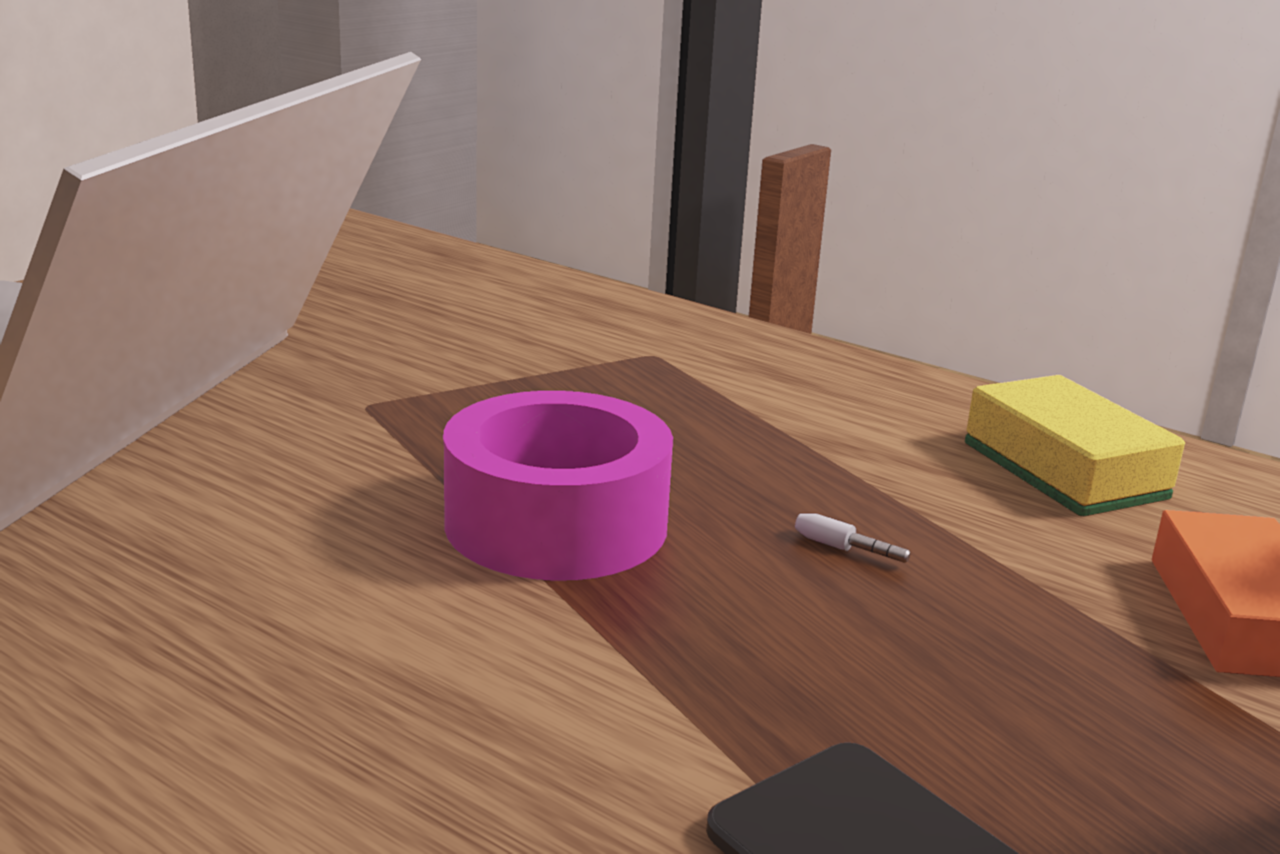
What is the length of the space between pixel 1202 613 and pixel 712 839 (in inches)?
10.36

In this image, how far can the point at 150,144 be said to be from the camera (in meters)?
0.539

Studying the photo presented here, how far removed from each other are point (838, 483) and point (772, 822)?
28.8 cm

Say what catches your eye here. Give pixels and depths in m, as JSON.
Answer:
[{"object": "box", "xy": [1225, 585], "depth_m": 0.576}, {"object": "sponge", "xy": [1074, 444], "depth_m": 0.691}]

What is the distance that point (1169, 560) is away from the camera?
628mm

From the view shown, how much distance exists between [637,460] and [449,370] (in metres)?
0.254

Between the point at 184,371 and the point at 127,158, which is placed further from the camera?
the point at 184,371

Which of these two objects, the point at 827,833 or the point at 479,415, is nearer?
the point at 827,833

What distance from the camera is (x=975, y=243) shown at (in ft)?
10.770

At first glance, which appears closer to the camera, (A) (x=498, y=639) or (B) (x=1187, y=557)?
(A) (x=498, y=639)

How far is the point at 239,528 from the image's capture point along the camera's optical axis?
0.637m

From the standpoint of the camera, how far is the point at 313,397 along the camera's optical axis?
0.785 m

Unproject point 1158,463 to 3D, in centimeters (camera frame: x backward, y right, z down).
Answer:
(-70.0, 27.0, 1.9)

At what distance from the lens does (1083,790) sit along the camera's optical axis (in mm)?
489

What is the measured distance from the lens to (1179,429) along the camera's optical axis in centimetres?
312.8

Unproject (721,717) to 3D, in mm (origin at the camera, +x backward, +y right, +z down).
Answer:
(-519, 31, 112)

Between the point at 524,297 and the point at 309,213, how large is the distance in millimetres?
234

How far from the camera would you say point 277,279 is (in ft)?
2.569
